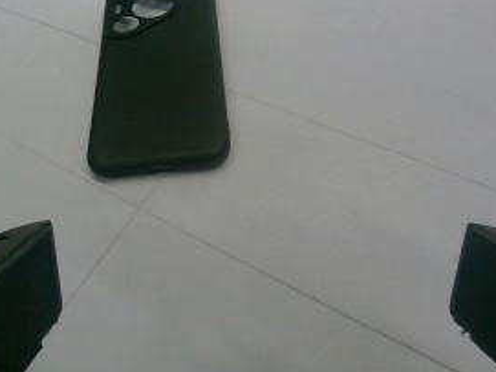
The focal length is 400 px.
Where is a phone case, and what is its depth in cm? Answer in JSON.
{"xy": [160, 121], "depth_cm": 22.1}
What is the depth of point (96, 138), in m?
0.220
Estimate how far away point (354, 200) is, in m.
0.198
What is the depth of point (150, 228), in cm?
20.2
